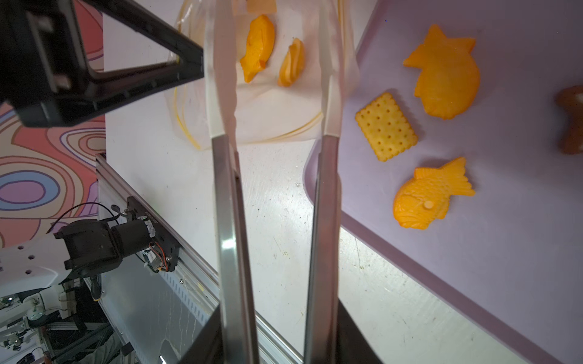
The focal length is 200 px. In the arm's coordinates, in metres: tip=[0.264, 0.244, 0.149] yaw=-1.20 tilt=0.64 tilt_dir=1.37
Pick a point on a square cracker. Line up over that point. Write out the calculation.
Square cracker: at (386, 126)
Where the gripper would land: (354, 219)
Offset right in the image ~ 0.025 m
Offset up in the image ~ 0.086 m
Image right, in the arm's axes = (cos(yaw), sin(yaw)) = (cos(-1.20), sin(-1.20)) = (0.362, -0.932)
Image up, in the arm's axes = (-sin(yaw), cos(yaw)) = (0.932, 0.362)
Move = offset right * image right + offset up * image up = 0.025 * (0.362, -0.932) + 0.086 * (0.932, 0.362) = (0.089, 0.008) m
Target = tip + move = (0.264, 0.244) + (0.089, 0.008) = (0.353, 0.252) m
Distance to move = sqrt(0.089**2 + 0.008**2) = 0.089 m
Lined up to begin with (within 0.02 m)? 0.089 >= 0.02, so no
